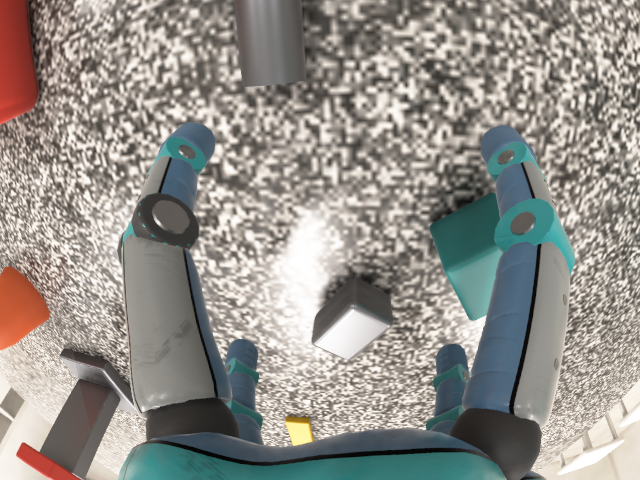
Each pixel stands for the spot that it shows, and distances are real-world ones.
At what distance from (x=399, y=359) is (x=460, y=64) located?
19.6 centimetres

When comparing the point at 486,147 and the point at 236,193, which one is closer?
the point at 486,147

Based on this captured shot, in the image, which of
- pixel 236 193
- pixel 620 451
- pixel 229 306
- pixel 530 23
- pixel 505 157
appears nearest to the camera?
pixel 505 157

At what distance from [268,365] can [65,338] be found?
0.247m

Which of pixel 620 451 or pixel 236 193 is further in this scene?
pixel 620 451

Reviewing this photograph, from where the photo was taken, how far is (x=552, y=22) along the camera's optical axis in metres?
0.098

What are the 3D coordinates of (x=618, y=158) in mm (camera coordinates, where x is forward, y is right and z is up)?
(125, 170, 46)

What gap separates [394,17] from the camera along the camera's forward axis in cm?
11.0

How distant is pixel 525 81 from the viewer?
0.116 meters

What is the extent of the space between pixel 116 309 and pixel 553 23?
1.120 feet

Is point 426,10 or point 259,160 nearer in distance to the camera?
point 426,10

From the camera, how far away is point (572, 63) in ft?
0.347

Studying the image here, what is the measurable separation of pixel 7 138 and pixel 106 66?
11.9cm

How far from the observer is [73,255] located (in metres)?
0.201

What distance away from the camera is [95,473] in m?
1.841

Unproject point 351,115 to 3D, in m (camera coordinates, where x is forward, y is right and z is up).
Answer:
(0.136, 0.014, 0.055)

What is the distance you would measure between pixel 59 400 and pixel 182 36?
657 mm

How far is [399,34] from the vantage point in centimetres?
11.4

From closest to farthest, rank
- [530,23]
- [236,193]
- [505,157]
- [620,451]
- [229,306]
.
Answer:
[505,157]
[530,23]
[236,193]
[229,306]
[620,451]

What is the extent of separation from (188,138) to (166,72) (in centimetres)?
7.4

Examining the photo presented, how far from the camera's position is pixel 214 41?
12.1 cm

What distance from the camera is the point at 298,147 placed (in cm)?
14.6

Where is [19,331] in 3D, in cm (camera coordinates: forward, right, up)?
(21.3, -29.5, -9.0)
